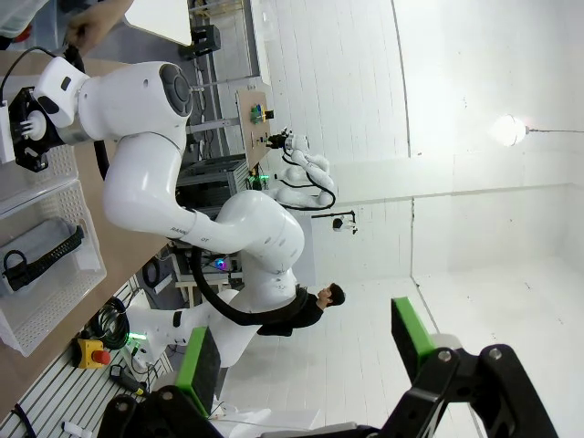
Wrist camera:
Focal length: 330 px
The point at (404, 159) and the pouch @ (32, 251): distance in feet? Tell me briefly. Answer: roughly 11.9 ft
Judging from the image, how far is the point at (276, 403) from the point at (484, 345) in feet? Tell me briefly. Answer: I'd say 6.6 ft.
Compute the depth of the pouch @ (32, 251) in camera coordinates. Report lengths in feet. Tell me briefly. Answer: I'd estimate 1.7 ft.
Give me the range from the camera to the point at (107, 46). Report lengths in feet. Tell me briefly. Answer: 5.9 ft.
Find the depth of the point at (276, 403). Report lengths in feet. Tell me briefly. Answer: That's 8.6 ft.
